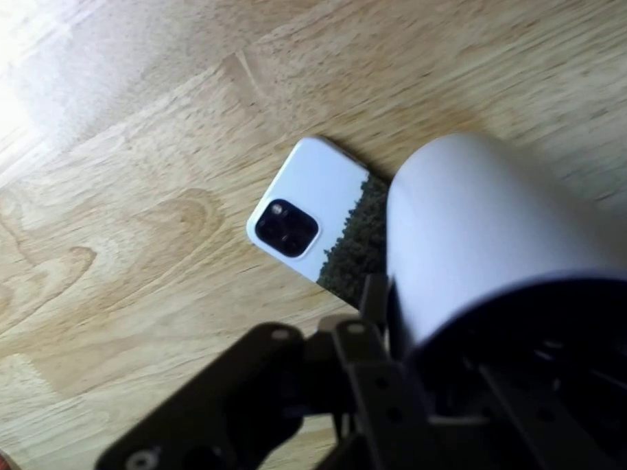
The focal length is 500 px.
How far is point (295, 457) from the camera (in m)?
0.378
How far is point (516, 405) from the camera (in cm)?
9.2
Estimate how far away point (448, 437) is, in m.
0.092
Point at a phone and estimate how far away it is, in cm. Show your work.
Pixel: (317, 220)
Edges: (298, 272), (365, 168)
Size in the image = sqrt((365 - 298)^2 + (272 - 168)^2) = 124 px
Actual size: about 7.3 cm
Depth = focal length * actual size / size in the image = 500 * 7.3 / 124 = 29.4 cm
